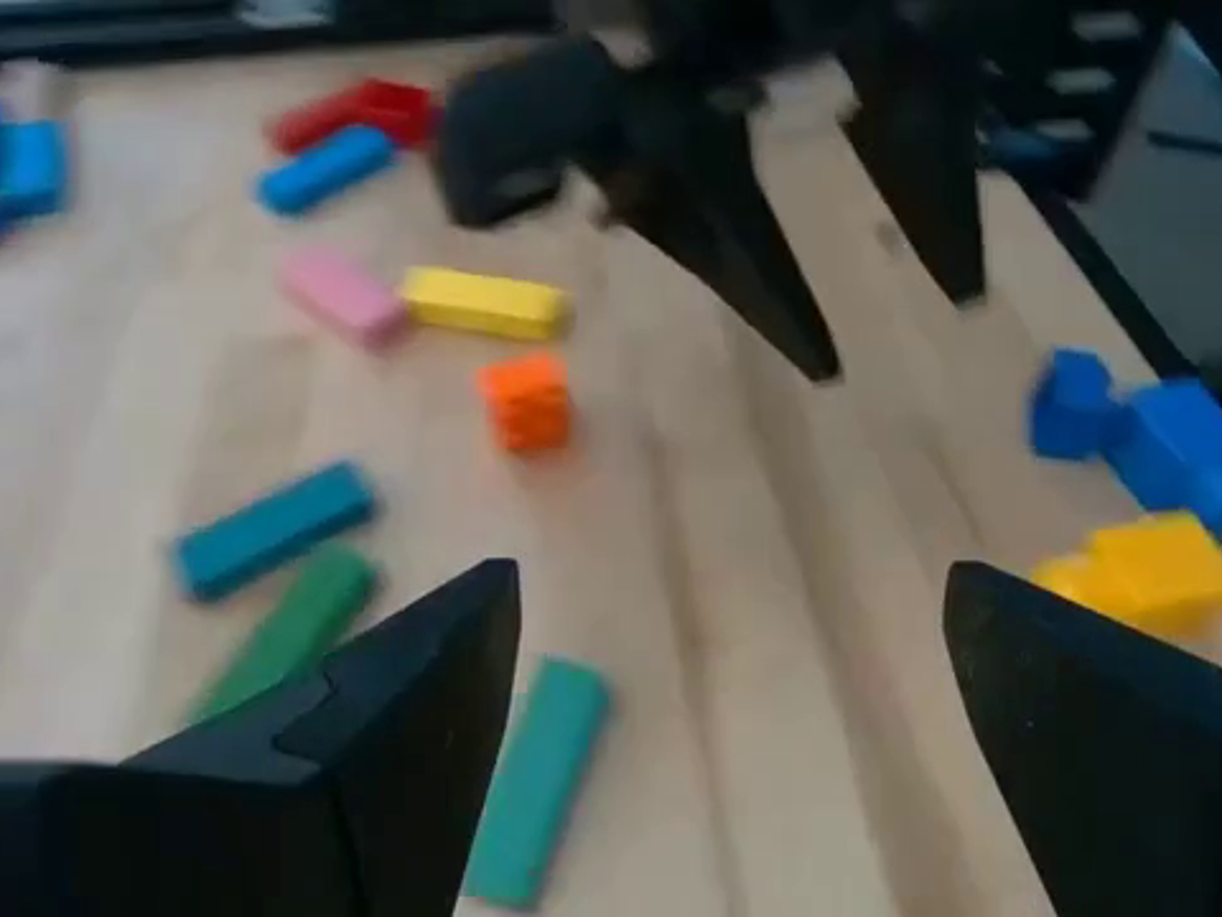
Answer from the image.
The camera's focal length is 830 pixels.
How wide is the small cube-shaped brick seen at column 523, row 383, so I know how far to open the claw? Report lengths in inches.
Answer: 1.2 inches.
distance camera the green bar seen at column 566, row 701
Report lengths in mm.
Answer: 262 millimeters.
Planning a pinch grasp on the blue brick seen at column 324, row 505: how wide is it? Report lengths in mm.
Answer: 25 millimeters.
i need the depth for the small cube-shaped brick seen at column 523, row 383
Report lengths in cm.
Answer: 32.2 centimeters.
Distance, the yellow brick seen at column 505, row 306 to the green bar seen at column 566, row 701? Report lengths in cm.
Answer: 19.0 centimeters.
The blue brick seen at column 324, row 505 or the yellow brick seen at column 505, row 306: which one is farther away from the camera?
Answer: The yellow brick.
